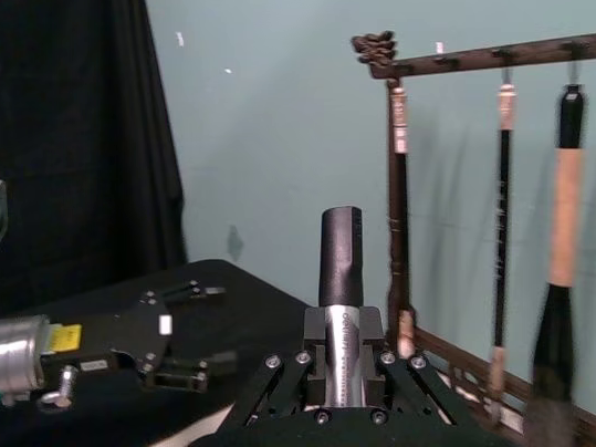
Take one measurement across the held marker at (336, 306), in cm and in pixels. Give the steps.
Real size ≈ 1.4 cm
Opposite edges: (322, 307), (359, 306)
Size in pixels = √((359 - 322)² + (307 - 306)²) = 37 px
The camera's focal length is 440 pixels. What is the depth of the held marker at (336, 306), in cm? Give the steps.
Depth = focal length × real size / size in pixels = 440 × 1.4 / 37 = 16.6 cm
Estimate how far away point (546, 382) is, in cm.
26.9
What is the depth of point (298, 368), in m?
0.139
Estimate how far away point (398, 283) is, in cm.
38.5
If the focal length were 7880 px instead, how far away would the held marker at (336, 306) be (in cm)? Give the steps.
Depth = focal length × real size / size in pixels = 7880 × 1.4 / 37 = 298.2 cm
